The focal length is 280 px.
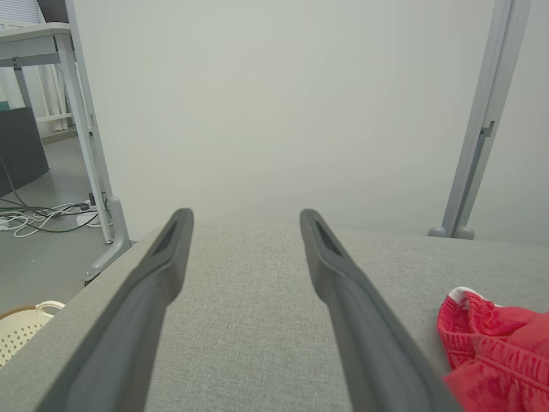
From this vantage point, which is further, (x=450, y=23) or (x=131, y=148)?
(x=131, y=148)

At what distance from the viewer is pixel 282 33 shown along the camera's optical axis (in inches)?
23.39

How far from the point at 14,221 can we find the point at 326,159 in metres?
1.38

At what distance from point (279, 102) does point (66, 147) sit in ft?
8.66

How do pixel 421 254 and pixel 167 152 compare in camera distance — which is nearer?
pixel 421 254

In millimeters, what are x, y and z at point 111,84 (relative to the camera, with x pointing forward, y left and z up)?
(712, 442, 332)

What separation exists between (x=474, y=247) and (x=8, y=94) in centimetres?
344.5

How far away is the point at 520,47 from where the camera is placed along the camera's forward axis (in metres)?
0.54

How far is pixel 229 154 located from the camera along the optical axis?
2.404 feet

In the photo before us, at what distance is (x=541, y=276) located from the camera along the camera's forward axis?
0.35 metres

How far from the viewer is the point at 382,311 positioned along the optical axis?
0.07 m

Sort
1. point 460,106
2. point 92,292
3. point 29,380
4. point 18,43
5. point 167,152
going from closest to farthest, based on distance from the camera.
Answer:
1. point 29,380
2. point 92,292
3. point 460,106
4. point 167,152
5. point 18,43

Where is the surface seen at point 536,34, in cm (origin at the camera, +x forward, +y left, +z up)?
(52.9, -50.7, 33.1)

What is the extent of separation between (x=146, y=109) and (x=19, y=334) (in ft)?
1.97

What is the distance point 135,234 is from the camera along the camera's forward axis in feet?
3.00

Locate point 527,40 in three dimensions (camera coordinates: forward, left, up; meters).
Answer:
(0.537, -0.494, 0.322)

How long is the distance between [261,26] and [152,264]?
2.176 feet

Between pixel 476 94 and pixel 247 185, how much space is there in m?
0.55

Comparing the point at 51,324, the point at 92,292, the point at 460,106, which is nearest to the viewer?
the point at 51,324

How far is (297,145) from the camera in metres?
0.69

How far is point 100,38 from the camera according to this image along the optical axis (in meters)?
0.66

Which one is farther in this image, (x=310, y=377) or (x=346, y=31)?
(x=346, y=31)

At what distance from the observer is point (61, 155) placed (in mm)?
2160
